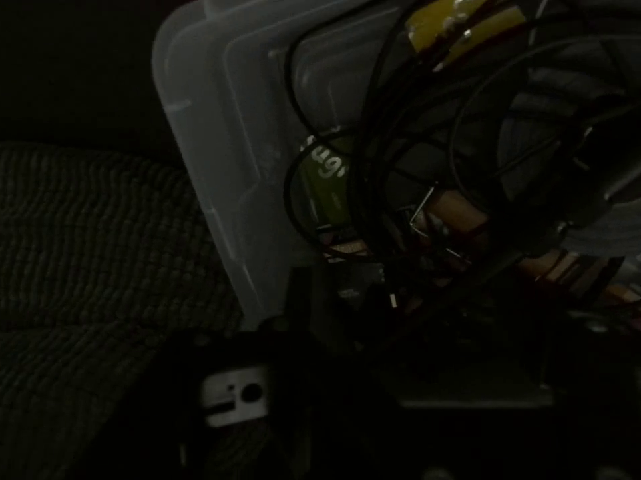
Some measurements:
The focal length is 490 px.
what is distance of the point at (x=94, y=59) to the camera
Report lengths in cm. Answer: Approx. 44.0 cm
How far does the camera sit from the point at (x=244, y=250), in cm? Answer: Approx. 37.6 cm
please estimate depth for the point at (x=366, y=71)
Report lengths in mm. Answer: Approx. 395 mm
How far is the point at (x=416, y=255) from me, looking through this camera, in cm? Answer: Approx. 43.1 cm
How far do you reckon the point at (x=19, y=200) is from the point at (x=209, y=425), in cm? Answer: Approx. 41.0 cm
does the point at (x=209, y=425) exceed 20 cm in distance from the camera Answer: No
